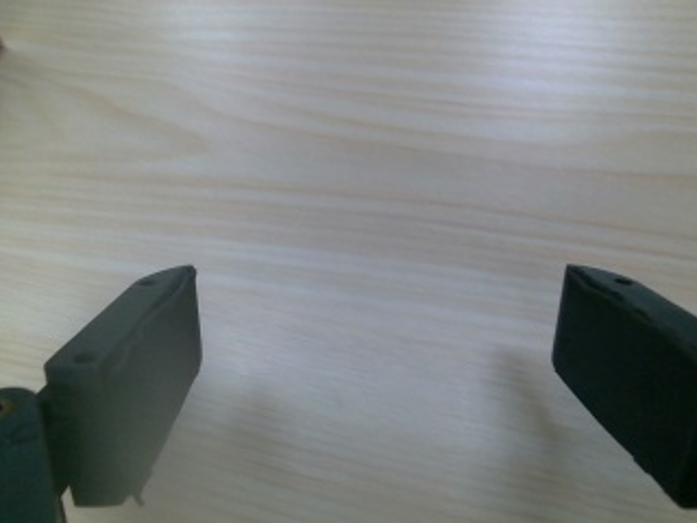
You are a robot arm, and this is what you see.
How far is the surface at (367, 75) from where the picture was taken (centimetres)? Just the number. 17.3
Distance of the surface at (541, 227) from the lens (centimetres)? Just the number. 13.8
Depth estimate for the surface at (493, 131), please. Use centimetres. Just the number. 15.7
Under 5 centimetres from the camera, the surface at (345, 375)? no
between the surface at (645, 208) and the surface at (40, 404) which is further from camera surface at (645, 208)
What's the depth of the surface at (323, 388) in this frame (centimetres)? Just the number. 11.8
